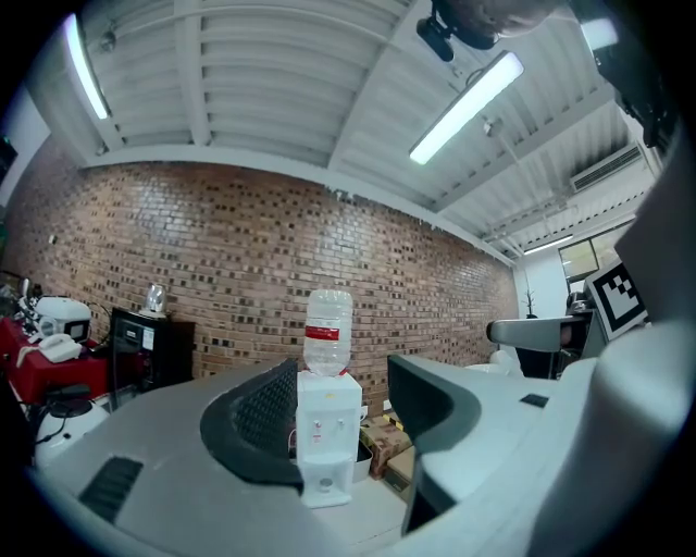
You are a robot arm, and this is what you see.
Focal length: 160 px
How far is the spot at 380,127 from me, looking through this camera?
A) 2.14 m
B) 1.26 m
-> B
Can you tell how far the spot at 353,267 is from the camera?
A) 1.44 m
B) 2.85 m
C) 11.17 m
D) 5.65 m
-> A
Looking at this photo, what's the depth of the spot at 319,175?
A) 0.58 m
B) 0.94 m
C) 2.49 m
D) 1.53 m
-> D
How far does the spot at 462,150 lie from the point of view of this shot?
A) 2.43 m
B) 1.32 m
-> B
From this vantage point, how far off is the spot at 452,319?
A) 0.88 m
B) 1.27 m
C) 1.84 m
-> C
